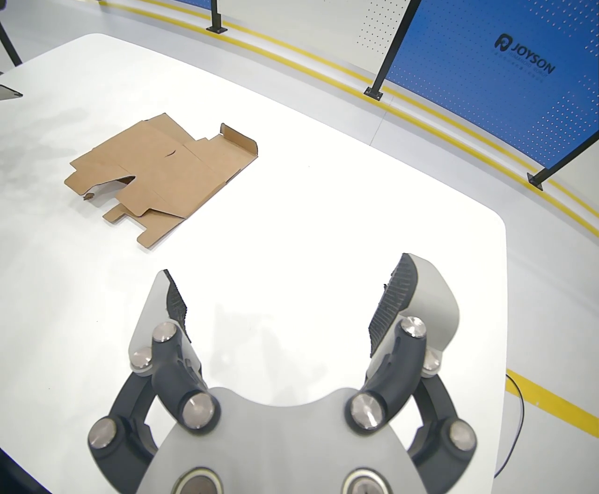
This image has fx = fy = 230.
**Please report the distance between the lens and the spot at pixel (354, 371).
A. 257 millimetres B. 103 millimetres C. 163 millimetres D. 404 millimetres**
A.

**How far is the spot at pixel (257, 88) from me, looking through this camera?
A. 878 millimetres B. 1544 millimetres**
B.

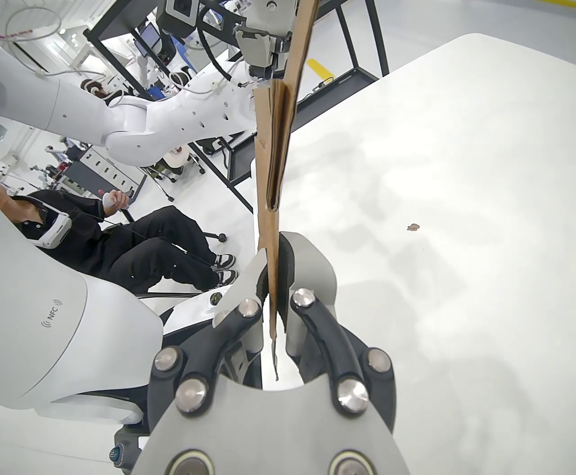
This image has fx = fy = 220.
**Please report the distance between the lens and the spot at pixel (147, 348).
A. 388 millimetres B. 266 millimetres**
A.

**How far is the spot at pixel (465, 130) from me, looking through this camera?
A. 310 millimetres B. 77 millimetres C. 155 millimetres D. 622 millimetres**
A.

